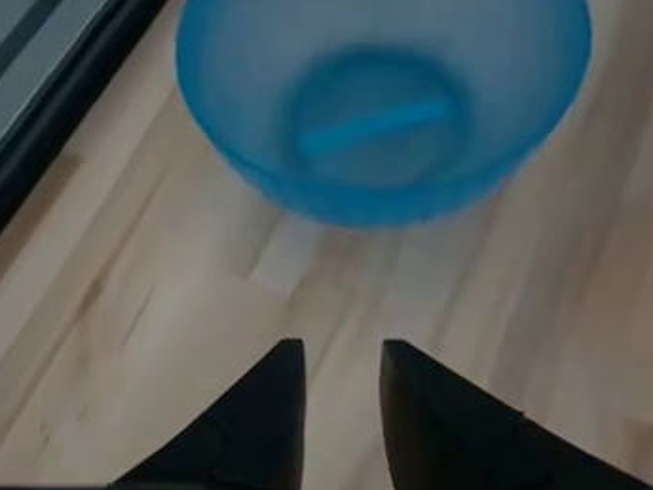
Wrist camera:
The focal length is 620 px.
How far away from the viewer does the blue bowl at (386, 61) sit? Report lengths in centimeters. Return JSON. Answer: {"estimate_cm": 32.8}
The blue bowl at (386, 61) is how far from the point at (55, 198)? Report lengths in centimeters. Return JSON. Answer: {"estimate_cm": 18.5}
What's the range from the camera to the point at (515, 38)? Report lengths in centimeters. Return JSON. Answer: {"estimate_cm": 28.2}
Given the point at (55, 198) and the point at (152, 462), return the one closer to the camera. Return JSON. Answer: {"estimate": "point at (152, 462)"}
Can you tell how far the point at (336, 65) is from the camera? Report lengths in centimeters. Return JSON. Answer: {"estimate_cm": 32.8}
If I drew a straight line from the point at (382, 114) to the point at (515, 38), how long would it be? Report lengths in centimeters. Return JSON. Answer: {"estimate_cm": 7.0}
